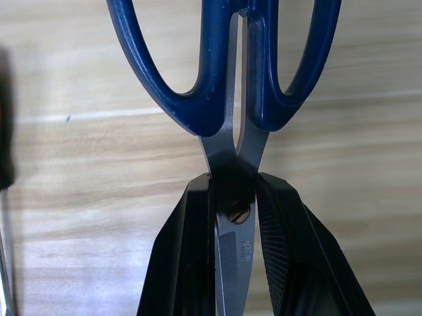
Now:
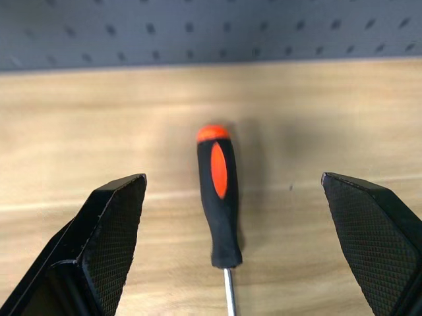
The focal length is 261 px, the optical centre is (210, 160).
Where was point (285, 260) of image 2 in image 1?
[56, 189]
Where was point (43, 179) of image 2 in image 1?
out of view
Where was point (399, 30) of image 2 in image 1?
out of view
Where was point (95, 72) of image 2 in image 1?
out of view
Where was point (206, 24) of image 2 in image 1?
out of view
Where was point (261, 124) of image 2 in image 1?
[42, 49]
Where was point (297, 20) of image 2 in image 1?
out of view
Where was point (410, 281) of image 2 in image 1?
on the gripper
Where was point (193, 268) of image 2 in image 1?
out of view
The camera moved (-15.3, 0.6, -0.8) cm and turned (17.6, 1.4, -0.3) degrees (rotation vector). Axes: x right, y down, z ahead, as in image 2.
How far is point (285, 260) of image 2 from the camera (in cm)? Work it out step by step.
Match in image 1: (56, 189)
Lens distortion: small
Corrected for the turn = (56, 189) rotated by (-17.6, -1.4, 0.3) degrees = (33, 276)
Parallax in x = 33 − 285 = -252 px
Pixels from centre = 33 − 210 = -177 px
Depth = (focal length × move right − pixels from centre × move ahead) / parallax = (261 × (-15.3) − (-177) × (-0.8)) / (-252) = (-3993.3 − 141.6) / (-252) = -4134.9 / (-252) = 16.4 cm
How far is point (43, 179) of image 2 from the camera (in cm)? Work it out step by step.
Match in image 1: out of view, so can't triangulate
Depth ≈ 17.2 cm
